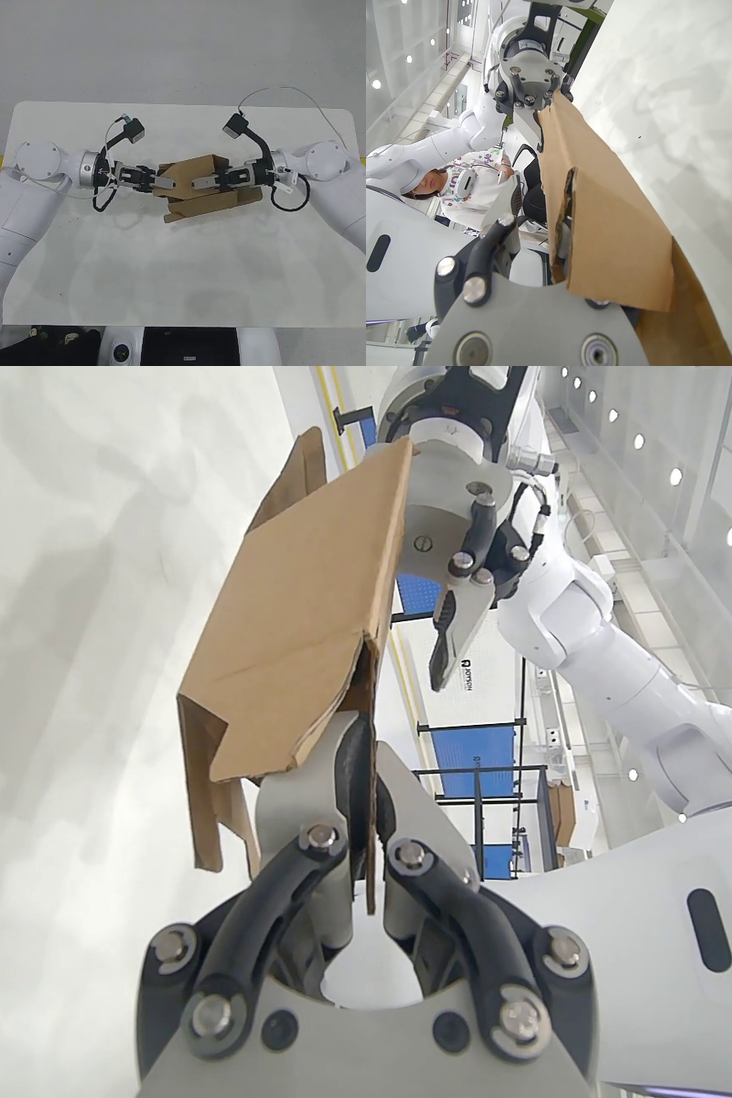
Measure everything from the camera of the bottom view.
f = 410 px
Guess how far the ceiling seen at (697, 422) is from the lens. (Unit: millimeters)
4096 millimeters.
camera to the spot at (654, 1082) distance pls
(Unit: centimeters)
I'd say 31.7 centimeters.
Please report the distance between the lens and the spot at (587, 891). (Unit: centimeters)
Maybe 41.8 centimeters.
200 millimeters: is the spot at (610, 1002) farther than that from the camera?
yep
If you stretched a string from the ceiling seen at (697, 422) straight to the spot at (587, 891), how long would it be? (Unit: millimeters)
The distance is about 6107 millimeters.
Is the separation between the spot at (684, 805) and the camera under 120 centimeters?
yep
